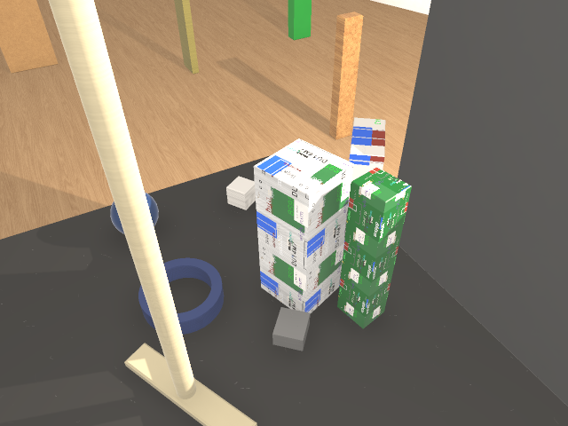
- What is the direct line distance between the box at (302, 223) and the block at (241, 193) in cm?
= 24.7
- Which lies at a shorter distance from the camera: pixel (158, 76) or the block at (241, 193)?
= block at (241, 193)
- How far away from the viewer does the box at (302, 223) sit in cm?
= 45.3
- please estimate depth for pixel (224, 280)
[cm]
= 59.7
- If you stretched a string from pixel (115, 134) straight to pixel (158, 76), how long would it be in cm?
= 243.5
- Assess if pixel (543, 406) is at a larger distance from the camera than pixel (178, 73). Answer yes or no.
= No.
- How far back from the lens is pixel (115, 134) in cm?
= 26.1
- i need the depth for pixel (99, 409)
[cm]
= 46.5
